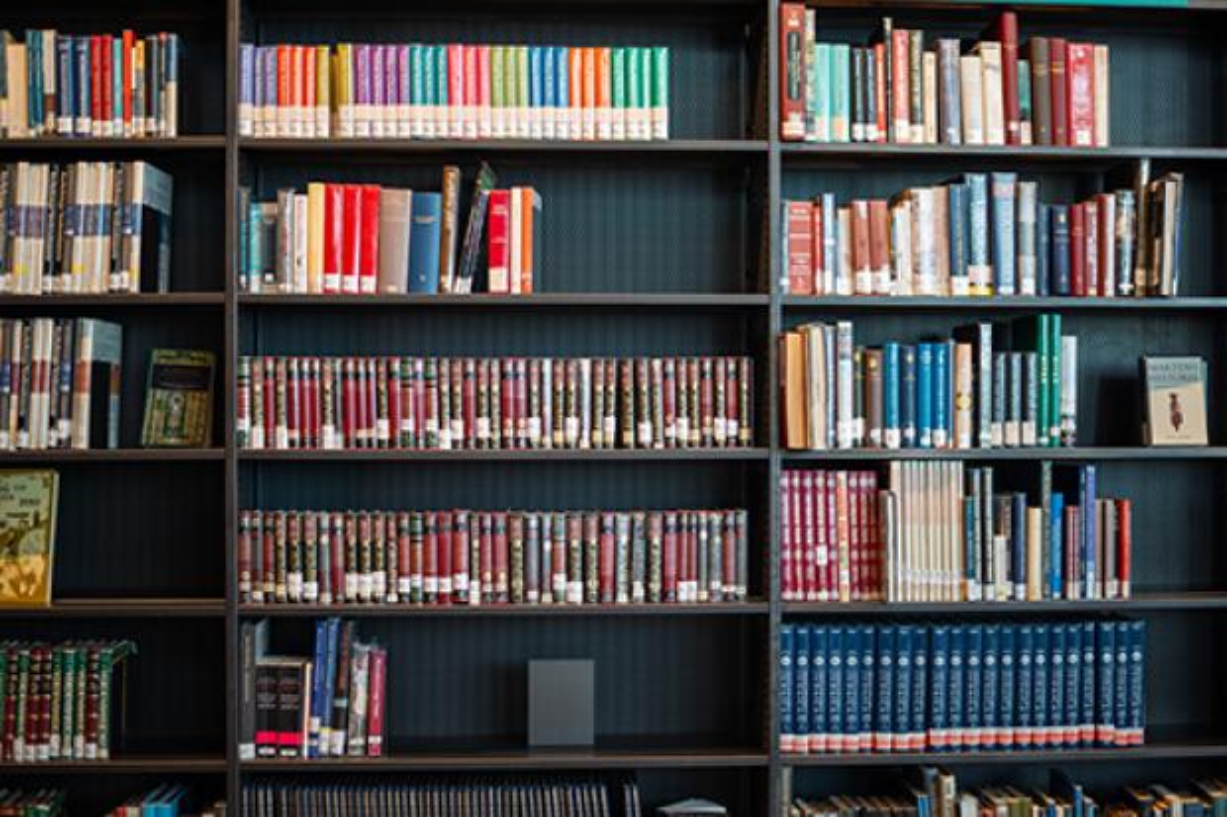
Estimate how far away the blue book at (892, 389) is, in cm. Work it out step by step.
Edges: (891, 342), (891, 448)
Actual size ≈ 26.2 cm
Size in the image = 448 - 342 = 106 px
Focal length ≈ 1260 px
Distance from the camera = focal length × actual size / size in the image = 1260 × 26.2 / 106 = 311.4 cm
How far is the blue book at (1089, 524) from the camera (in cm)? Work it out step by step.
Edges: (1087, 464), (1092, 599)
Actual size ≈ 33.4 cm
Size in the image = √((1092 - 1087)² + (599 - 464)²) = 135 px
Distance from the camera = focal length × actual size / size in the image = 1260 × 33.4 / 135 = 311.7 cm
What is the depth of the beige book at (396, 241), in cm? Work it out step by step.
Edges: (396, 188), (391, 294)
Actual size ≈ 26.0 cm
Size in the image = √((396 - 391)² + (294 - 188)²) = 106 px
Distance from the camera = focal length × actual size / size in the image = 1260 × 26.0 / 106 = 309.1 cm
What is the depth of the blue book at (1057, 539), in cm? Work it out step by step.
Edges: (1057, 492), (1055, 599)
Actual size ≈ 26.4 cm
Size in the image = √((1057 - 1055)² + (599 - 492)²) = 107 px
Distance from the camera = focal length × actual size / size in the image = 1260 × 26.4 / 107 = 310.9 cm
